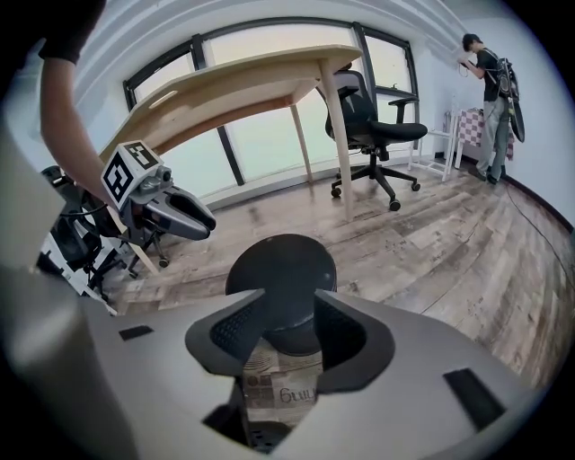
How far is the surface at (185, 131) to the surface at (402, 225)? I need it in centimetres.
roughly 149.7 centimetres
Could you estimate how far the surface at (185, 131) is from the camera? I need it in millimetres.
722 millimetres, roughly.
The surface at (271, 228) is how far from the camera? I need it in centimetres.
Somewhere near 77.7 centimetres.
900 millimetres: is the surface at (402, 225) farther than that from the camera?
nope
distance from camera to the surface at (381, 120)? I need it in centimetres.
Its depth is about 124.8 centimetres.
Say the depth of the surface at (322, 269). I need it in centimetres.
I'd say 20.2 centimetres.
